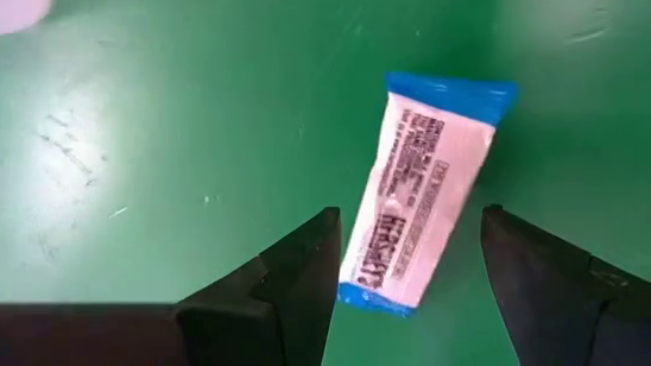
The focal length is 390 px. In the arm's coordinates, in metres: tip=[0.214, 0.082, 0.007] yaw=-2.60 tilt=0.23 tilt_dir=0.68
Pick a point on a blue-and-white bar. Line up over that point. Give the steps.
Blue-and-white bar: at (428, 195)
Going straight down, the gripper lands at: (415, 212)
Gap right in the image ≈ 0.004 m
Gap up in the image ≈ 0.006 m
Image right, in the arm's axes = (cos(yaw), sin(yaw)) = (cos(-2.60), sin(-2.60)) = (-0.857, -0.516)
Image up, in the arm's axes = (-sin(yaw), cos(yaw)) = (0.516, -0.857)
Move = gap right * image right + gap up * image up = 0.004 * (-0.857, -0.516) + 0.006 * (0.516, -0.857) = (0.000, -0.007) m
New position = tip + move = (0.214, 0.082) + (0.000, -0.007) = (0.214, 0.075) m
Distance to move = sqrt(0.000^2 + (-0.007)^2) = 0.007 m
Already lined up (within 0.02 m)? 0.007 < 0.02, so yes
